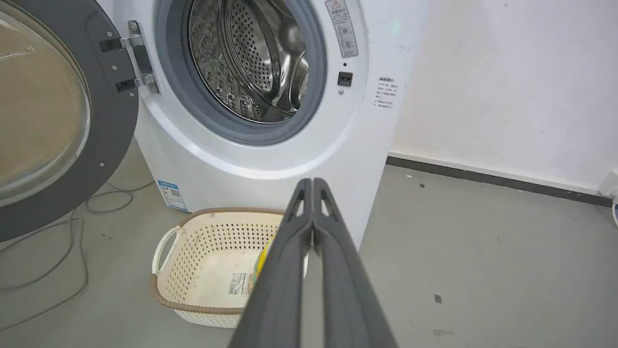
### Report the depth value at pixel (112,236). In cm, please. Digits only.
70.7

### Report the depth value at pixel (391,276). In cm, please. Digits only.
63.8

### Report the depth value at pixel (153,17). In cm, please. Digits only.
42.8

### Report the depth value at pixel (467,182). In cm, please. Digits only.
96.6

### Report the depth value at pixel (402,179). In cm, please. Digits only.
96.9

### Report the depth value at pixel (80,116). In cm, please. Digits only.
40.9

